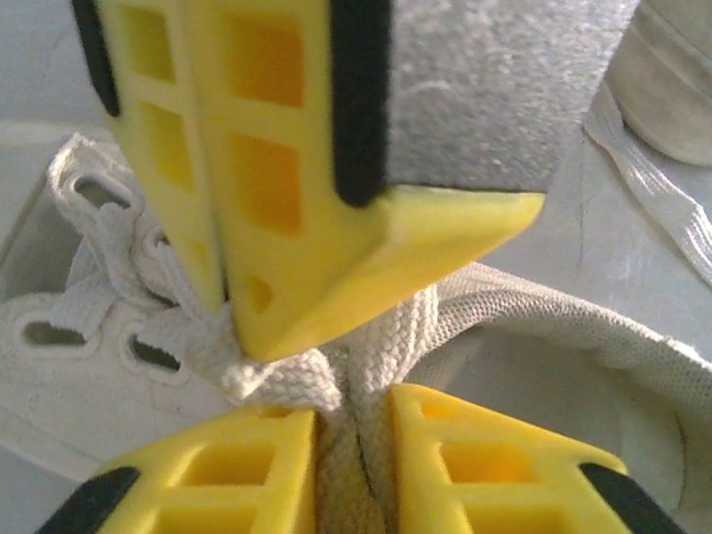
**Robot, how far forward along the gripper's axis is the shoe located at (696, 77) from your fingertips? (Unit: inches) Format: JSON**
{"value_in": 4.8}

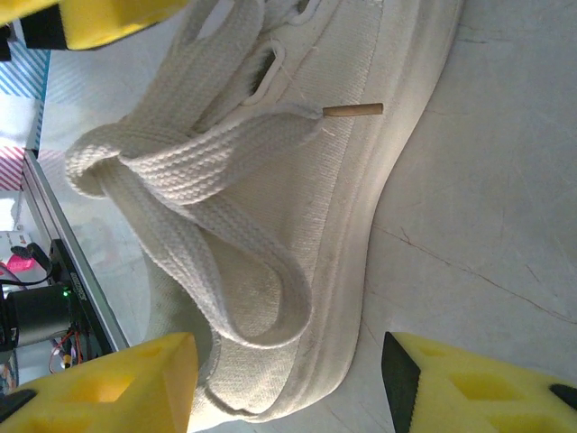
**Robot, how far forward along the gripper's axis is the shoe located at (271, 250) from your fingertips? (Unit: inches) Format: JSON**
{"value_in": 1.2}

